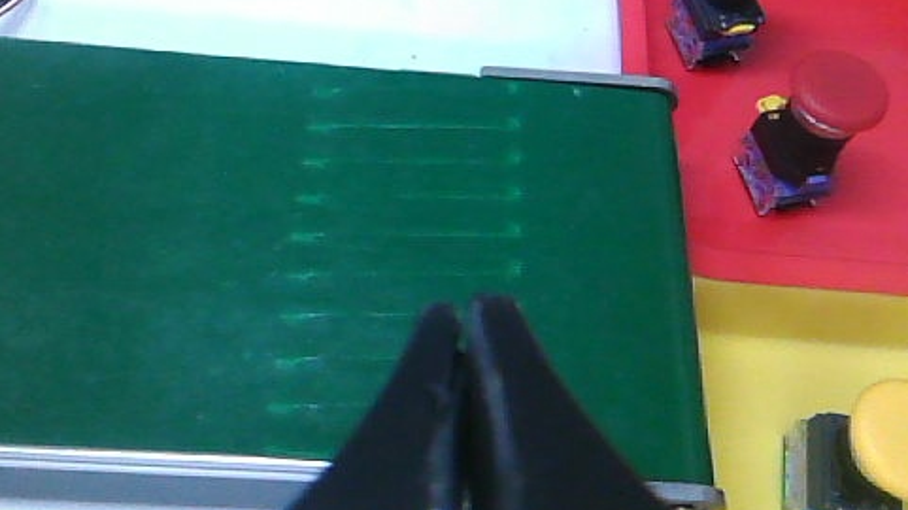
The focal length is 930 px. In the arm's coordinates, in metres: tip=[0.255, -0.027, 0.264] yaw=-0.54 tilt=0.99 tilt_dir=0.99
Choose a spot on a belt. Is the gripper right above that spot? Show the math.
Belt: at (242, 237)
Going straight down, the gripper lands: below the image
Gap right in the image: about -0.070 m
Gap up in the image: about 0.113 m
Image right, in the arm's axes = (cos(yaw), sin(yaw)) = (cos(-0.54), sin(-0.54)) = (0.858, -0.514)
Image up, in the arm's axes = (-sin(yaw), cos(yaw)) = (0.514, 0.858)
Move = gap right * image right + gap up * image up = -0.070 * (0.858, -0.514) + 0.113 * (0.514, 0.858) = (-0.002, 0.133) m
New position = tip + move = (0.255, -0.027) + (-0.002, 0.133) = (0.253, 0.106) m
Distance to move = sqrt((-0.002)^2 + 0.133^2) = 0.133 m
Lined up (within 0.02 m)? 0.133 >= 0.02, so no
